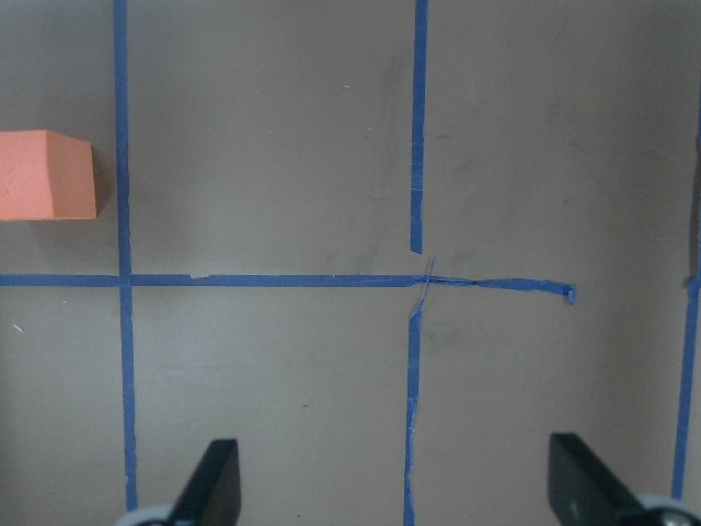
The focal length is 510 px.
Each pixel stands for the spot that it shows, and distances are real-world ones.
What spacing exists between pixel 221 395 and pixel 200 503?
0.34 metres

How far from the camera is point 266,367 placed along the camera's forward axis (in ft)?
1.43

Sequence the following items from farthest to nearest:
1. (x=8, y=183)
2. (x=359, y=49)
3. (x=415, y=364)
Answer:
(x=415, y=364) > (x=359, y=49) > (x=8, y=183)

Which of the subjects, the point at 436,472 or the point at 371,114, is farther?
the point at 436,472

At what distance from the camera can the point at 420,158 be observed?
418mm

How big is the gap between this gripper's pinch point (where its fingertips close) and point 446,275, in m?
0.28

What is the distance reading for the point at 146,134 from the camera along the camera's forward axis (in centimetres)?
41.6

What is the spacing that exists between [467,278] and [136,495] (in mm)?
345

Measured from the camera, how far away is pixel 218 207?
421 millimetres

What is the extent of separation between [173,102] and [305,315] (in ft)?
0.67

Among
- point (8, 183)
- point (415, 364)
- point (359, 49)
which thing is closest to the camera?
point (8, 183)

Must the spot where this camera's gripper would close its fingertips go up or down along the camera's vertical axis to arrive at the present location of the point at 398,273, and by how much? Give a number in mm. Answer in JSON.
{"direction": "up", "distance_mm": 51}

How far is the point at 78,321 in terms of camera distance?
1.412 feet

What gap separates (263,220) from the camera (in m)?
0.42

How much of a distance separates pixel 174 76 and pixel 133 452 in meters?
0.32

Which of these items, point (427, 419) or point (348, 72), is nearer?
point (348, 72)

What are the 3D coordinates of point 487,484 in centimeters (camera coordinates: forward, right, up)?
(44.7, 12.0, -19.3)

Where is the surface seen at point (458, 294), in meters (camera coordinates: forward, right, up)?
(0.430, 0.090, -0.025)

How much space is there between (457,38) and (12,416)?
0.49 m

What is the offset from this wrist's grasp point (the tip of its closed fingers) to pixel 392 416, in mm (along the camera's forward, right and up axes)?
(280, 23, -74)

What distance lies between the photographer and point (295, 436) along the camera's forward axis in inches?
17.38

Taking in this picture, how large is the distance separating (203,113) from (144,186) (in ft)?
0.26

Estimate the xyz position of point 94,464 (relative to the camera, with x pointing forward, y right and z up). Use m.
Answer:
(0.443, -0.225, -0.174)

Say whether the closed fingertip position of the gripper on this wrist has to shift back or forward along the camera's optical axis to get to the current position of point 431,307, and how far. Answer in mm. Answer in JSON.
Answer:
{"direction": "forward", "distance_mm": 270}

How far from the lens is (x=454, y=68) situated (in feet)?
1.35

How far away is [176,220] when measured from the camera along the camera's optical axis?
42.3 cm
